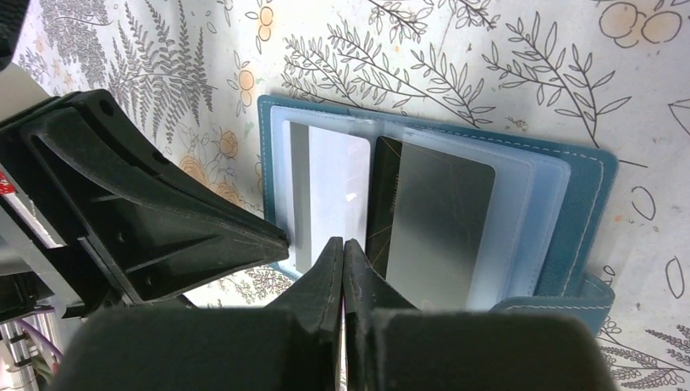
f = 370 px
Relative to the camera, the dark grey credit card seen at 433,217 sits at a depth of 0.138m.
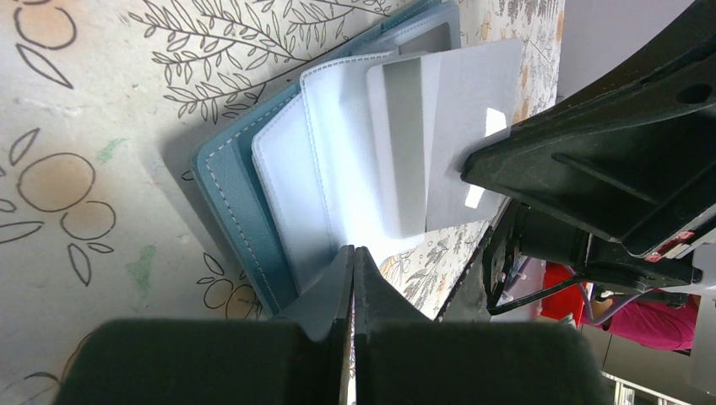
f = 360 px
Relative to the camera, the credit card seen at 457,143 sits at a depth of 0.142m.
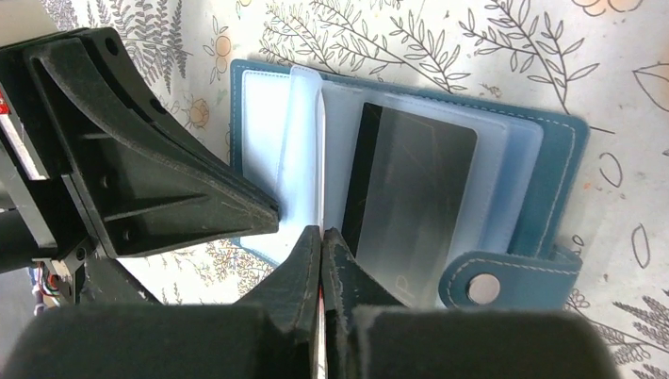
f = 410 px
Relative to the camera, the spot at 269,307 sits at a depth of 0.077m.
